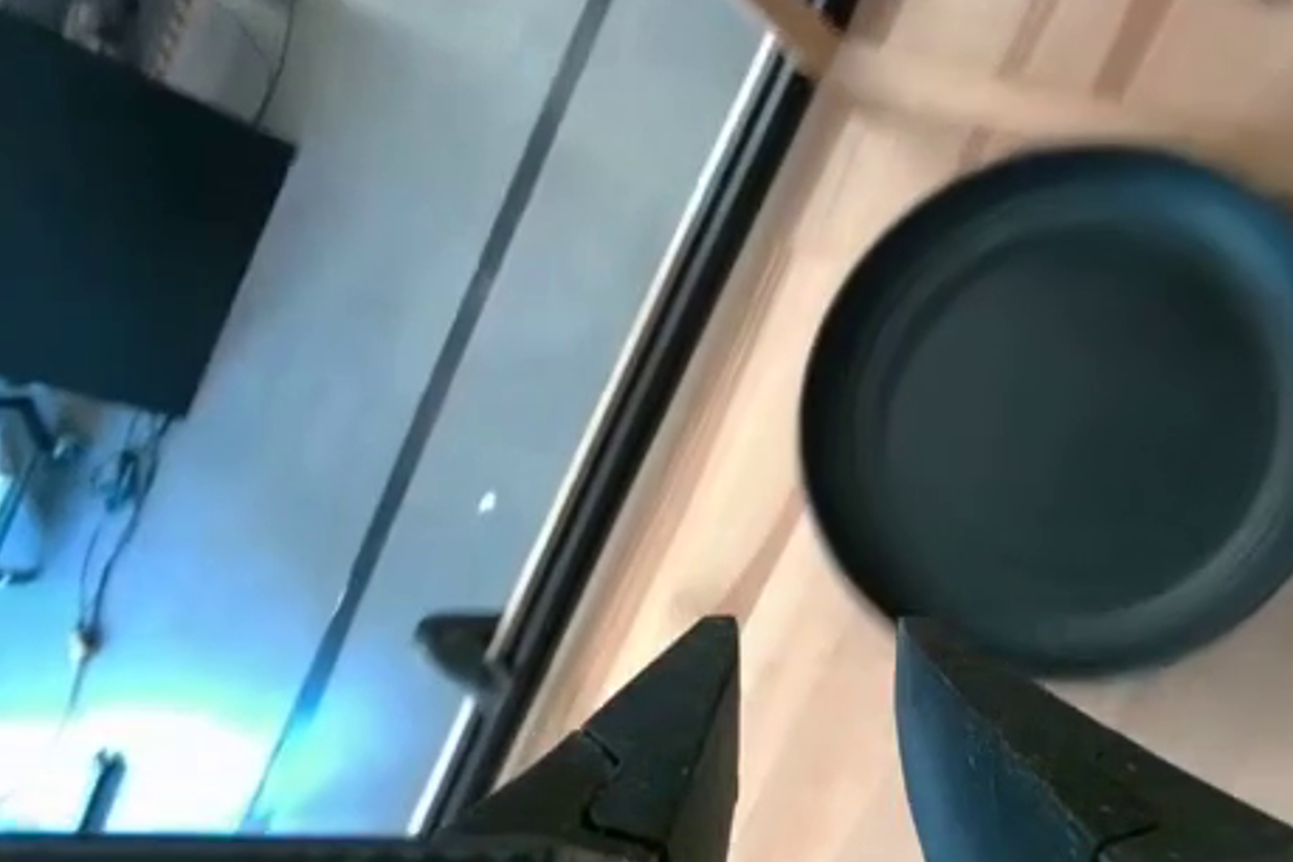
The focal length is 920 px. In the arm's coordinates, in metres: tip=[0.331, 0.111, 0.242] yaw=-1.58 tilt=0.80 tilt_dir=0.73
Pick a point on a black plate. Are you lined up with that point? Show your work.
Black plate: at (1077, 409)
Going straight down, the gripper lands at: (1198, 681)
Offset right in the image ~ -0.030 m
Offset up in the image ~ 0.100 m
Image right, in the arm's axes = (cos(yaw), sin(yaw)) = (cos(-1.58), sin(-1.58)) = (-0.009, -1.000)
Image up, in the arm's axes = (-sin(yaw), cos(yaw)) = (1.000, -0.009)
Move = offset right * image right + offset up * image up = -0.030 * (-0.009, -1.000) + 0.100 * (1.000, -0.009) = (0.100, 0.029) m
Goal = tip + move = (0.331, 0.111) + (0.100, 0.029) = (0.431, 0.140) m
Distance to move = sqrt(0.100**2 + 0.029**2) = 0.104 m
Lined up (within 0.02 m)? 0.104 >= 0.02, so no
